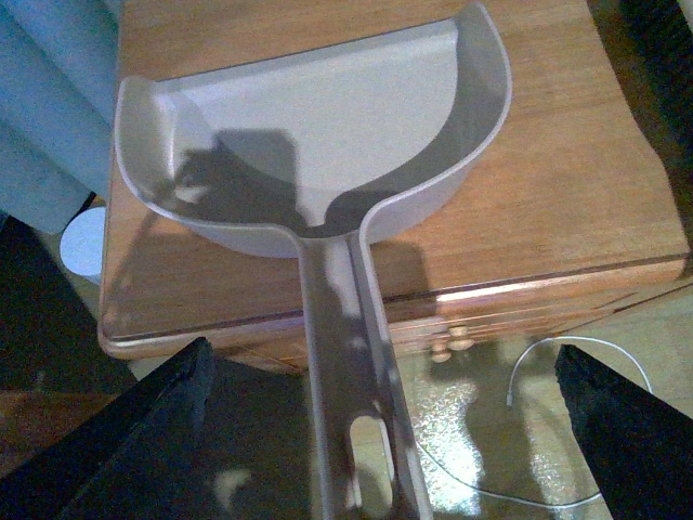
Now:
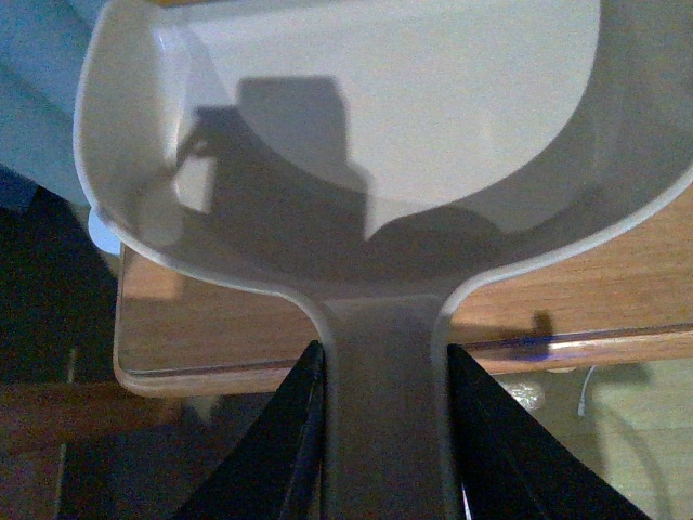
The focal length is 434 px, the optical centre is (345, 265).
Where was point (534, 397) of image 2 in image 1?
[469, 391]
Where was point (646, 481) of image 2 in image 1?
[566, 459]
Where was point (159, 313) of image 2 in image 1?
[134, 294]
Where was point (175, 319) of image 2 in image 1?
[146, 297]
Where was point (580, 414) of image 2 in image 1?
[509, 404]
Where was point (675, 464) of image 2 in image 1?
hidden
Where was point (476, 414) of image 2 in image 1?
on the gripper
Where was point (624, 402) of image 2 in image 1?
[545, 391]
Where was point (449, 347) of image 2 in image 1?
on the gripper
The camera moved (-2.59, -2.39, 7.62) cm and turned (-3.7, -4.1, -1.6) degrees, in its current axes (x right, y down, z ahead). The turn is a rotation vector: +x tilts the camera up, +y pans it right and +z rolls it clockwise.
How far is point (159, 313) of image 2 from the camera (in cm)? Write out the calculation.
In image 1: (134, 294)
Lens distortion: small
Without the rotation = (134, 294) rotated by (3.7, 4.1, 1.6) degrees = (171, 260)
Parallax in y = 260 - 313 = -53 px
Pixels from centre = 260 - 265 = -5 px
Depth = (focal length * move down - pixels from centre * move ahead) / parallax = (434 * (-2.39) - (-5) * 7.62) / (-53) = (-1037.26 - (-38.1)) / (-53) = -999.16 / (-53) = 18.9 cm
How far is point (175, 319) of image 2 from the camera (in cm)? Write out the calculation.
In image 1: (146, 297)
Lens distortion: small
Without the rotation = (146, 297) rotated by (3.7, 4.1, 1.6) degrees = (182, 263)
Parallax in y = 263 - 319 = -56 px
Pixels from centre = 263 - 265 = -2 px
Depth = (focal length * move down - pixels from centre * move ahead) / parallax = (434 * (-2.39) - (-2) * 7.62) / (-56) = (-1037.26 - (-15.24)) / (-56) = -1022.02 / (-56) = 18.3 cm
